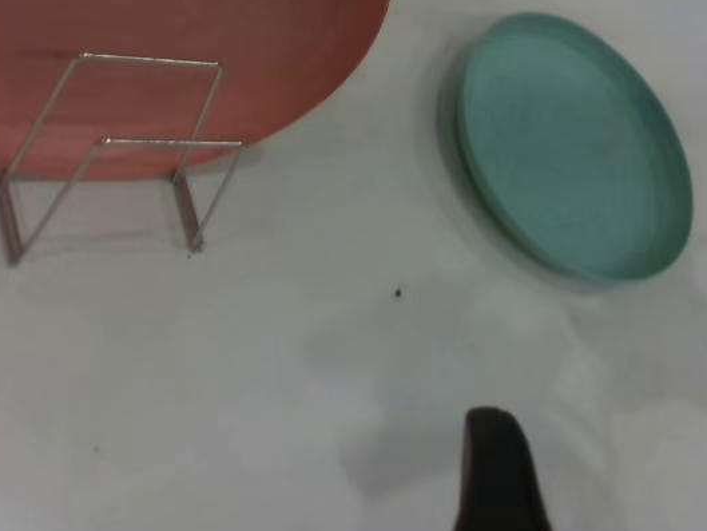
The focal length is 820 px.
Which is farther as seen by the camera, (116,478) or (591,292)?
(591,292)

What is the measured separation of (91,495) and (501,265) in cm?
21.7

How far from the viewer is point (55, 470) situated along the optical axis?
10.72 inches

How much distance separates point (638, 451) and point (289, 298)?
19.0cm

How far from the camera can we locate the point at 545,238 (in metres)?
0.413

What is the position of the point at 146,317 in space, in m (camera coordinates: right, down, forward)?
(-0.077, 0.020, 0.307)

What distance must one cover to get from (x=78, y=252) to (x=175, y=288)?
0.124 ft

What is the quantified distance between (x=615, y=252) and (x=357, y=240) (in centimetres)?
15.2

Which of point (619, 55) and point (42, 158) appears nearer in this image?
point (42, 158)

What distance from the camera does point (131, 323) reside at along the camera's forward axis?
0.995 feet

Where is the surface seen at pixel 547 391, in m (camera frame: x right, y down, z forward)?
(0.091, 0.059, 0.384)

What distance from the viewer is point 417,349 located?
358 mm

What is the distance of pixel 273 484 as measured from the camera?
305 millimetres

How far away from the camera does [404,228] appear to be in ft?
1.246

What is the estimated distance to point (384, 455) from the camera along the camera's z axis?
33.0 centimetres

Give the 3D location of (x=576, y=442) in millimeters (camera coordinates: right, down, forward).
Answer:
(104, 82, 382)

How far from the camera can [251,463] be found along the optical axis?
0.997ft

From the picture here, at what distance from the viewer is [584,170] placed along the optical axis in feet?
1.464

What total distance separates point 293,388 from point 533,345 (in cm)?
12.9

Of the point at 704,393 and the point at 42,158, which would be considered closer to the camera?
the point at 42,158

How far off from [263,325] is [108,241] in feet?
0.222
